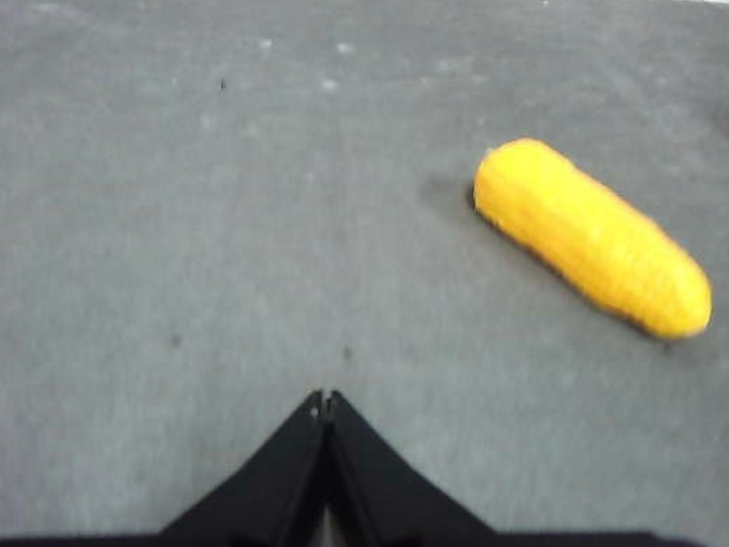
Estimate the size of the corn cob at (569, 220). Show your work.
Physical size ≈ 13.5 cm
Edges: (484, 156), (707, 325)
Apparent size = sqrt((707 - 484)^2 + (325 - 156)^2) = 280 px
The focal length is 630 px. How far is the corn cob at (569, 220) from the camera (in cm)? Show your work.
Distance = focal length * physical size / apparent size = 630 * 13.5 / 280 = 30.4 cm
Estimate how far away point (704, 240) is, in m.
0.351
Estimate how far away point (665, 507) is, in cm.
22.4
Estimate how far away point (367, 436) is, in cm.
10.9
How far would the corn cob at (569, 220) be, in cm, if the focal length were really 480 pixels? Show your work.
Distance = focal length * physical size / apparent size = 480 * 13.5 / 280 = 23.1 cm
